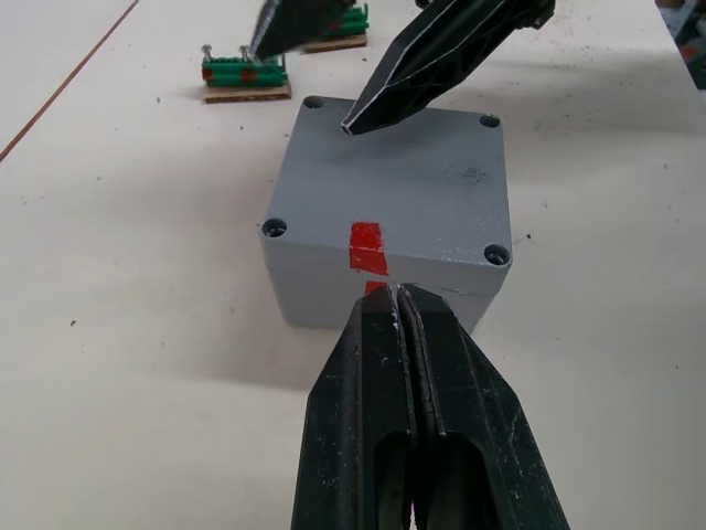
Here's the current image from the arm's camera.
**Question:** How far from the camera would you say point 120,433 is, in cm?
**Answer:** around 14.9 centimeters

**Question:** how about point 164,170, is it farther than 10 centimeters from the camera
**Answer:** yes

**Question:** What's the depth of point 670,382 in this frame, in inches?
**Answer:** around 6.4 inches

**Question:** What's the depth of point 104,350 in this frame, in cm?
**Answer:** around 16.5 centimeters

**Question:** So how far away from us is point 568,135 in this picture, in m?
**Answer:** around 0.246 meters

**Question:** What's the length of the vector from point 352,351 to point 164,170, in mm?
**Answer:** around 185 millimeters

